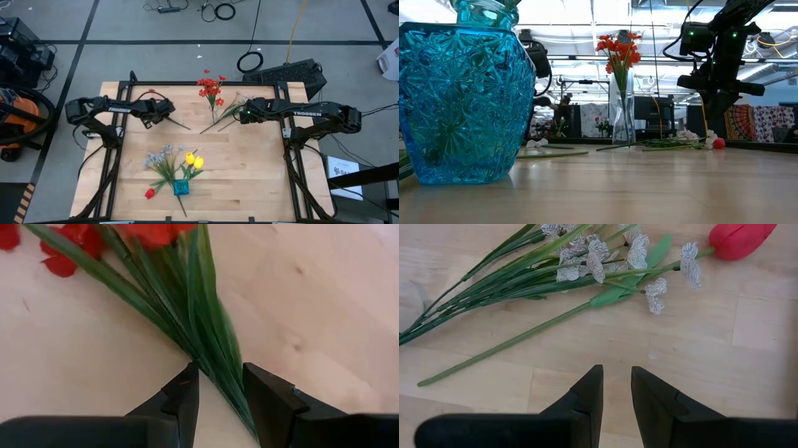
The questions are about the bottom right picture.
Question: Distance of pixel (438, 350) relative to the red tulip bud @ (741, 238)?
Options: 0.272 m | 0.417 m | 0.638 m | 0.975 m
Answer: 0.272 m

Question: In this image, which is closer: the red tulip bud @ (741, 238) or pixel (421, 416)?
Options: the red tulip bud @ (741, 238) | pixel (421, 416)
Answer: the red tulip bud @ (741, 238)

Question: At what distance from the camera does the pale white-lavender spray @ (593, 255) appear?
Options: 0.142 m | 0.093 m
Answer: 0.142 m

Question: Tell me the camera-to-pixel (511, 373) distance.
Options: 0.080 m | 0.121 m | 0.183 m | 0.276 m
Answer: 0.183 m

